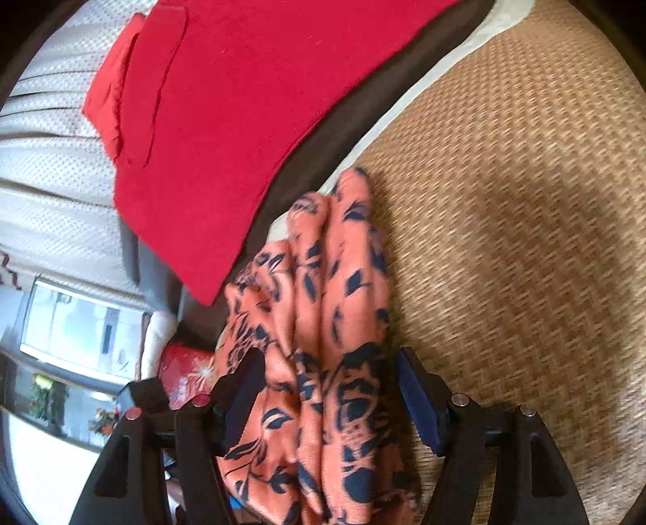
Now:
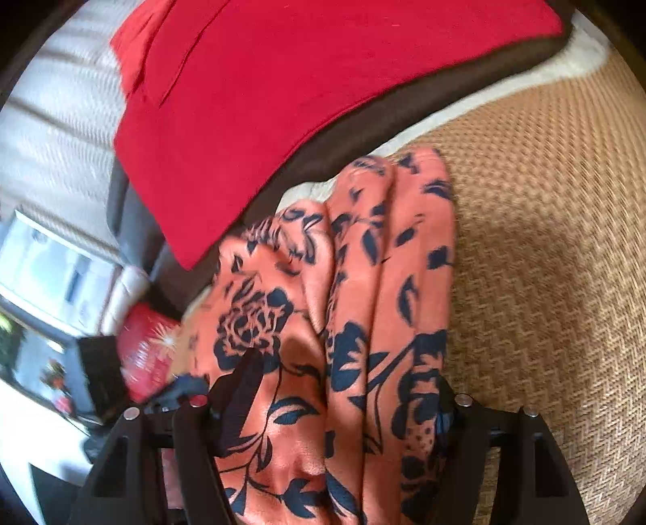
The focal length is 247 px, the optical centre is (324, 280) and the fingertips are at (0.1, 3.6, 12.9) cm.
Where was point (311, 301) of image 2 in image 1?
[280, 332]
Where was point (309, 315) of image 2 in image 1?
[279, 343]
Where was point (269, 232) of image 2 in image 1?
[251, 275]
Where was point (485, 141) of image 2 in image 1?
[417, 140]
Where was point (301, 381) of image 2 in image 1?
[280, 395]
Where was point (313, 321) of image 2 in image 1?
[282, 347]
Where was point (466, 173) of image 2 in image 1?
[399, 181]
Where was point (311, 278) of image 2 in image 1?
[278, 313]
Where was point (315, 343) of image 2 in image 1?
[286, 365]
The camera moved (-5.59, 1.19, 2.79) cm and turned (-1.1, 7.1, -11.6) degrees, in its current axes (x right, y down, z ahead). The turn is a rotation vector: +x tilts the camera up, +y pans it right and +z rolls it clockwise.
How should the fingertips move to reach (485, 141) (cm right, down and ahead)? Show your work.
In image 1: (417, 140)
Lens distortion: too large to triangulate
Depth ≈ 14.5 cm
Right of the camera ≈ 13.1 cm
Down from the camera ≈ -11.3 cm
Offset = (right, down, depth) − fingertips = (13.1, -11.3, 14.5) − (0.1, 3.6, 12.9) = (13.0, -14.9, 1.6) cm
Between the fingers? no
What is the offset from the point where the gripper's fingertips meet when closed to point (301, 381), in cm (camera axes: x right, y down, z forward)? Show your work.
In image 1: (280, 395)
Lens distortion: too large to triangulate
Depth ≈ 11.5 cm
Right of the camera ≈ -1.2 cm
Down from the camera ≈ 5.0 cm
Offset = (right, down, depth) − fingertips = (-1.2, 5.0, 11.5) − (0.1, 3.6, 12.9) = (-1.3, 1.4, -1.4) cm
Between the fingers? yes
